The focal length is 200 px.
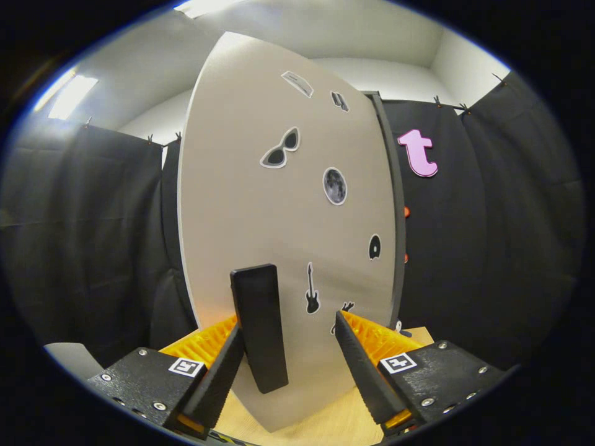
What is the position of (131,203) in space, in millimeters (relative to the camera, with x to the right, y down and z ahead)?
(-851, -128, 783)

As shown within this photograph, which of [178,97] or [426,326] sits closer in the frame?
[426,326]

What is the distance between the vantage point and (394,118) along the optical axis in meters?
0.732

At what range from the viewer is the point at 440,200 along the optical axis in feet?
2.213

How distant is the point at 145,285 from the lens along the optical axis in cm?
79.1

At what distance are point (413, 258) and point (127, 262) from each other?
129.8 cm

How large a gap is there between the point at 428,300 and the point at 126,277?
4.584ft

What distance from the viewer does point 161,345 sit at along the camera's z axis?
28.84 inches

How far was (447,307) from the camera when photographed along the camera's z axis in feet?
2.066

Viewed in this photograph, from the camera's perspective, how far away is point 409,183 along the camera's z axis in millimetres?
721

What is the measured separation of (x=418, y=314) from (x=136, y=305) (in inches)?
53.03

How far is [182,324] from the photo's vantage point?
868 mm

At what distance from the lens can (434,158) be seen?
26.77 inches

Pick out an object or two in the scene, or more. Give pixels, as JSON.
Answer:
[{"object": "shoe cabinet door", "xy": [271, 235]}]

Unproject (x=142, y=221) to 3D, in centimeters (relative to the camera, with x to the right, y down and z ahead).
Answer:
(-81.4, -2.0, 84.3)

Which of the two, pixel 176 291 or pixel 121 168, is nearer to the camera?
pixel 121 168

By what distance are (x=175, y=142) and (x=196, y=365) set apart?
132.0 cm
